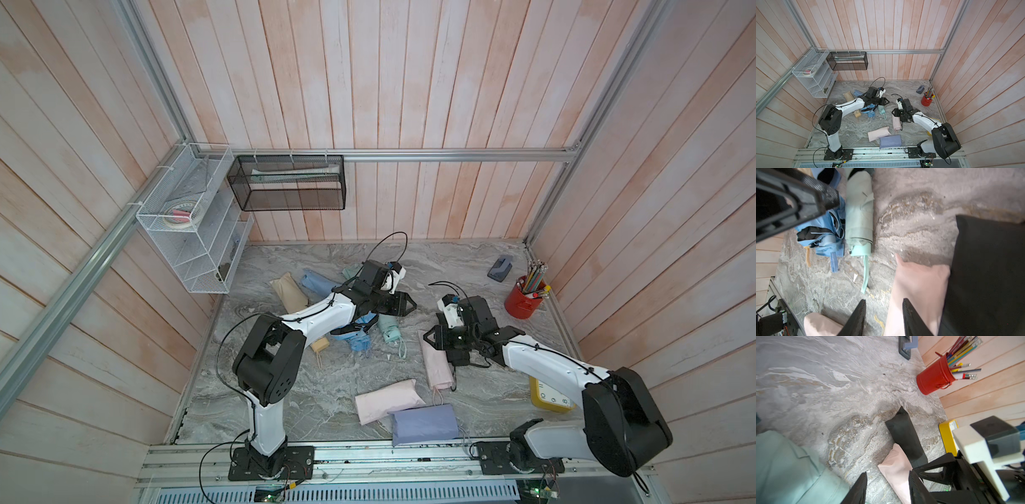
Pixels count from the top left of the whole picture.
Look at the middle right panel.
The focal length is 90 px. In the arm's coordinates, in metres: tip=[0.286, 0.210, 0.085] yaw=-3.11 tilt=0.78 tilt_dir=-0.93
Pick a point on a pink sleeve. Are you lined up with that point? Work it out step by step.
Pink sleeve: at (919, 284)
Going straight down, the gripper lands at: (908, 289)
Gap right in the image ≈ 0.025 m
Gap up in the image ≈ 0.015 m
Image right, in the arm's axes = (cos(yaw), sin(yaw)) = (cos(-3.11), sin(-3.11)) = (-1.000, -0.032)
Image up, in the arm's axes = (-sin(yaw), cos(yaw)) = (0.032, -1.000)
Move = gap right * image right + gap up * image up = 0.025 * (-1.000, -0.032) + 0.015 * (0.032, -1.000) = (-0.025, -0.016) m
Target = tip + move = (0.286, 0.210) + (-0.025, -0.016) = (0.261, 0.194) m
Distance to move = sqrt((-0.025)^2 + (-0.016)^2) = 0.030 m
Lined up (within 0.02 m)? 0.030 >= 0.02, so no
